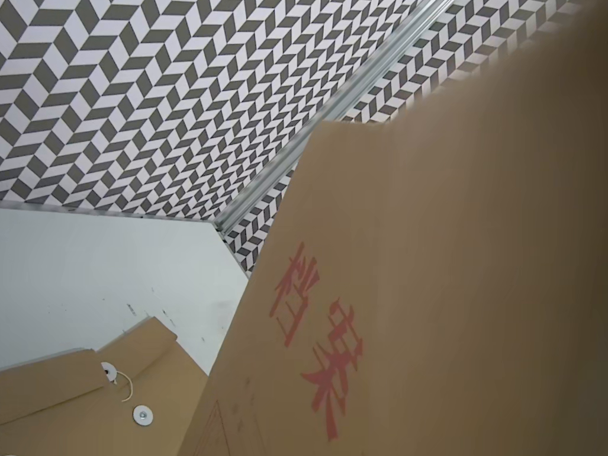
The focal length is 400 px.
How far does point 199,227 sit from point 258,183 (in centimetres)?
15.3

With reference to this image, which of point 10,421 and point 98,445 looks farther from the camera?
point 98,445

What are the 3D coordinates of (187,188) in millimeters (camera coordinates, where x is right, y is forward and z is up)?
(-206, 776, 61)

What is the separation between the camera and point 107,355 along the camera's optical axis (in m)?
0.51

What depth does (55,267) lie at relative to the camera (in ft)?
1.77

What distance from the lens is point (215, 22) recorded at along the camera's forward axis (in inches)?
21.36

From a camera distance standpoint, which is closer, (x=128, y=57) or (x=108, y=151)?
(x=128, y=57)

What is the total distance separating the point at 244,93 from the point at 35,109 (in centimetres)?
28.3

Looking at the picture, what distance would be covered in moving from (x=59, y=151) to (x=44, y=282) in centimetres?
15.8

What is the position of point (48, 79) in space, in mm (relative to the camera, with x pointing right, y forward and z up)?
(-270, 481, 145)

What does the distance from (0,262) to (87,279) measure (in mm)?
97

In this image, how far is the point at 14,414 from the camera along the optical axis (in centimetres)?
39.6

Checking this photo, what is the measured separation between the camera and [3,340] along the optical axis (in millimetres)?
443

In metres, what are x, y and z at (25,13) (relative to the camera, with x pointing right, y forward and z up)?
(-0.253, 0.423, 0.182)

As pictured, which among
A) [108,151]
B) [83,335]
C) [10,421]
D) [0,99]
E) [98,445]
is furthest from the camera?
[108,151]

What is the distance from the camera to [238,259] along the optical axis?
920 mm

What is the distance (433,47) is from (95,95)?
22.86 inches

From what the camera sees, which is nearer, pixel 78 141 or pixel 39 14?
pixel 39 14

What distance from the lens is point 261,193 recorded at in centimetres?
88.5

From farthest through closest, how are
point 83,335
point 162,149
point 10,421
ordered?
point 162,149
point 83,335
point 10,421

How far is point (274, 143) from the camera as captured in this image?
32.88 inches

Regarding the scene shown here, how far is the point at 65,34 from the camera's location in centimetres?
45.5

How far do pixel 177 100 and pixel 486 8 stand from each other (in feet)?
1.86
